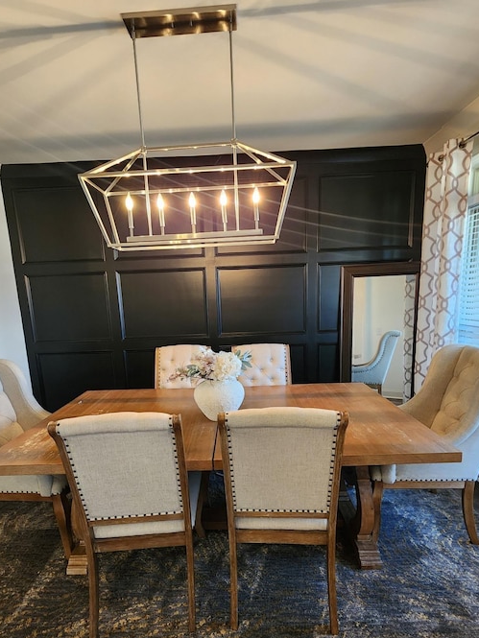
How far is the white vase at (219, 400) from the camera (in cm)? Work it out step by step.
Opposite edges: (193, 397), (244, 397)
Real size ≈ 27.1 cm
Size in pixels = 244 - 193 = 51 px
Focal length ≈ 350 px
Distance from the camera = focal length * real size / size in pixels = 350 * 27.1 / 51 = 186.0 cm
